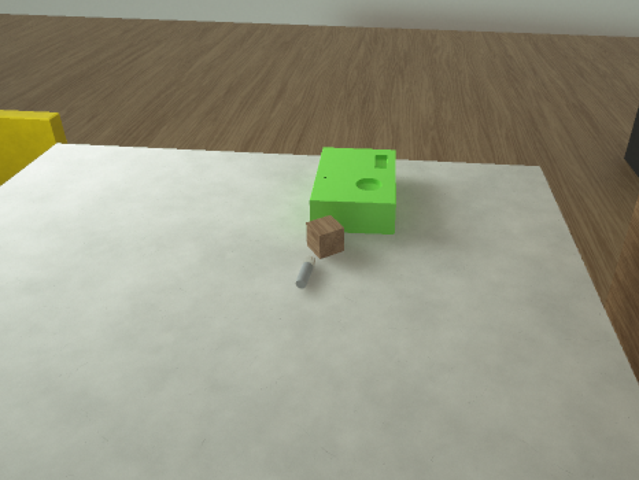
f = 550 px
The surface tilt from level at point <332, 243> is 90 degrees.
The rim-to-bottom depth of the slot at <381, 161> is 0.3 inches.
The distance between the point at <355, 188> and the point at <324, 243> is 4.1 inches.
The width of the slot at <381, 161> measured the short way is 0.7 inches.
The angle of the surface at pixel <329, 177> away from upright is 90 degrees.
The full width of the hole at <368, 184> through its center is 1.4 inches.
